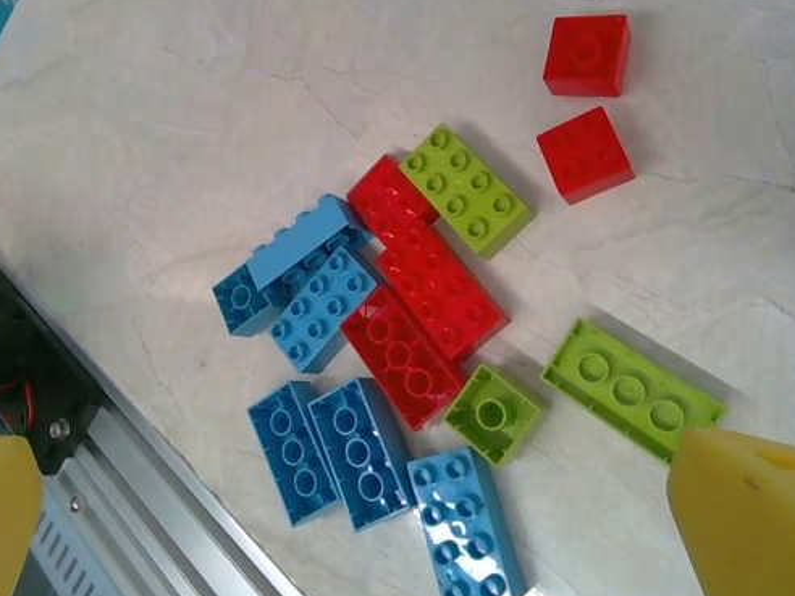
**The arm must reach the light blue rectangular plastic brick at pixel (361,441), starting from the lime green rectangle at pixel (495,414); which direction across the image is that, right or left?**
left

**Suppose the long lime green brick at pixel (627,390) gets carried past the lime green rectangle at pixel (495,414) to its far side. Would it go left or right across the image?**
left

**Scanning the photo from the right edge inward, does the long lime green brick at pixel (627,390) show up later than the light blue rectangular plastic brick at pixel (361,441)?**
no

